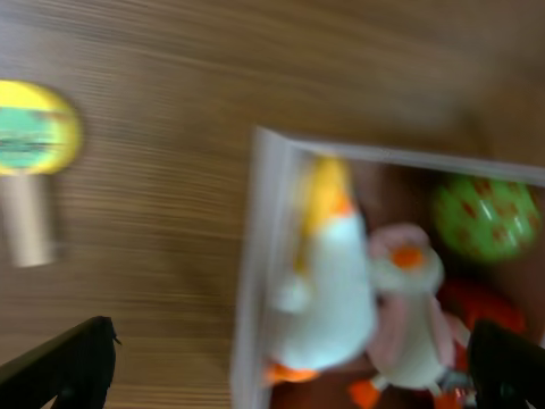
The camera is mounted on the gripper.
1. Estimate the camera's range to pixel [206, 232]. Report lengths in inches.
That's 9.7 in.
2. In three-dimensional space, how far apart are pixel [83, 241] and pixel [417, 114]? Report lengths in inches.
Straight line: 9.3 in.
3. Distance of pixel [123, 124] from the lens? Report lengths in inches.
The depth is 8.7 in.
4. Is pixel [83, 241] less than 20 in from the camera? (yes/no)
Yes.
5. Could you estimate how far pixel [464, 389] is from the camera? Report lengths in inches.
Maybe 9.3 in.
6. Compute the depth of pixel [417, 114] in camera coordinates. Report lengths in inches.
Around 10.0 in.
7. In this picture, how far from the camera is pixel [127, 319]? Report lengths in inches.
Estimated at 10.0 in.
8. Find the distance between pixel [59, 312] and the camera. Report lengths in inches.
9.6 in.
